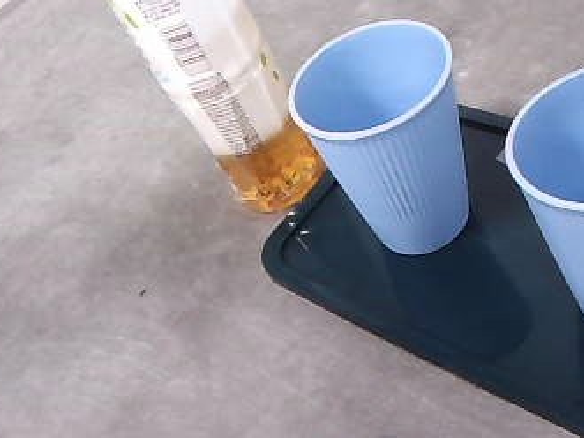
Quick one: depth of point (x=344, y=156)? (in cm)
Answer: Looks like 38.3 centimetres.
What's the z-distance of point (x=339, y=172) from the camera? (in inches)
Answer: Approximately 15.8 inches.
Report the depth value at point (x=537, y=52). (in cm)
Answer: About 52.2 centimetres from the camera.
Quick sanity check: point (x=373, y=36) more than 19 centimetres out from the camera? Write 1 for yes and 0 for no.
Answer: 1
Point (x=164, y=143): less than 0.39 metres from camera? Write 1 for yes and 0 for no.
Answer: 0
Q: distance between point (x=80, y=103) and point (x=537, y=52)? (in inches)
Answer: roughly 15.3 inches
